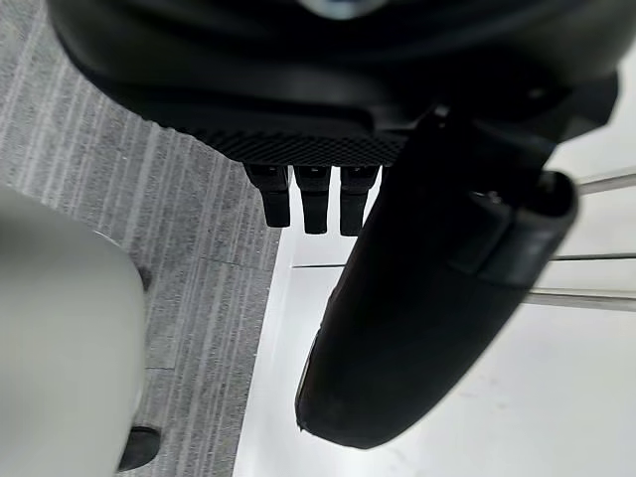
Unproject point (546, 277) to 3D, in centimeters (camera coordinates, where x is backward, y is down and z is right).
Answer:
(-20.3, 1.8, 14.5)

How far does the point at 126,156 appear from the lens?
0.56 meters

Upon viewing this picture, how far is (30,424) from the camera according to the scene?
14.3cm

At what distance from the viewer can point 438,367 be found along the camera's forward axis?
2.47 inches

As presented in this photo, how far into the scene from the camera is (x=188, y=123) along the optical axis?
57mm

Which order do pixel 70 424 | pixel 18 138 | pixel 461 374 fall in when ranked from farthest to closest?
pixel 18 138, pixel 70 424, pixel 461 374

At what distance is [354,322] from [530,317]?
0.658 feet

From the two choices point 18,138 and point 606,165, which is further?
point 18,138

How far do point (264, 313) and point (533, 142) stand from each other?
0.67 m

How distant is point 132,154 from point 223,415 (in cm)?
55.1

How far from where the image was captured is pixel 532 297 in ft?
0.68

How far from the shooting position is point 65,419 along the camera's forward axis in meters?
0.16

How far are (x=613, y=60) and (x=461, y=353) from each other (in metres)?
0.05

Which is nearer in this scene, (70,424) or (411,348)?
(411,348)

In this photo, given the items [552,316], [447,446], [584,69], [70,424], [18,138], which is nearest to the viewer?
[584,69]

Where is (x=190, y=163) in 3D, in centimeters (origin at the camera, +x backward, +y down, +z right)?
(-61.2, -18.1, -29.2)

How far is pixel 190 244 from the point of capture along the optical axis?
0.61 metres

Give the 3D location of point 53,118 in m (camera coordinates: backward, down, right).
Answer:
(-0.507, -0.229, -0.483)

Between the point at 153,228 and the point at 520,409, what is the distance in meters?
0.62

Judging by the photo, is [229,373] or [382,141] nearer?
[382,141]

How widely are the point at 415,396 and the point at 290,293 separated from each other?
52.3 centimetres

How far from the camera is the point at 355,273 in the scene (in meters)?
0.06

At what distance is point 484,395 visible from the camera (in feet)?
0.74
